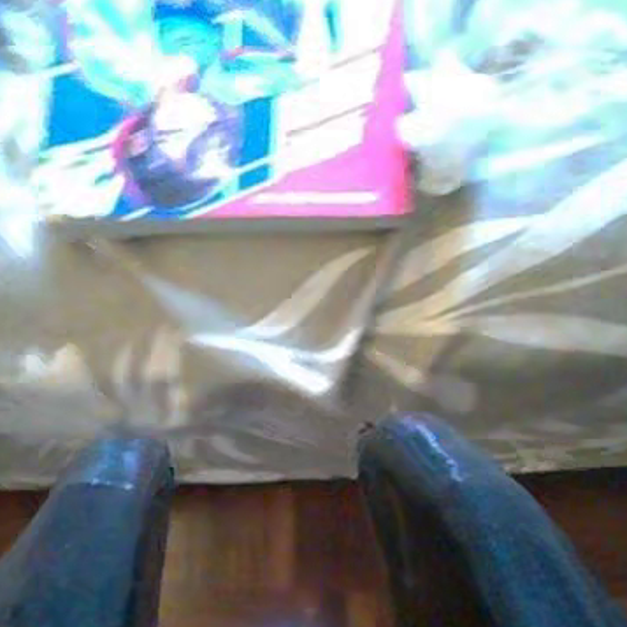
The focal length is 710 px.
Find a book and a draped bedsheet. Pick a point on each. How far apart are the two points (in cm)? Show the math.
Book: pixel (218, 111), depth ≈ 31.3 cm
Draped bedsheet: pixel (608, 304), depth ≈ 32.7 cm
Difference in the image plane ≈ 19.8 cm
Depth difference = 32.7 − 31.3 = 1.4 cm
Total distance = √(difference in the image plane² + depth difference²) = √(19.8² + 1.4²) = 19.8 cm
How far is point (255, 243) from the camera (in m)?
0.327
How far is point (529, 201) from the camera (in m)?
0.315
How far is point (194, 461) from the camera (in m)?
0.471
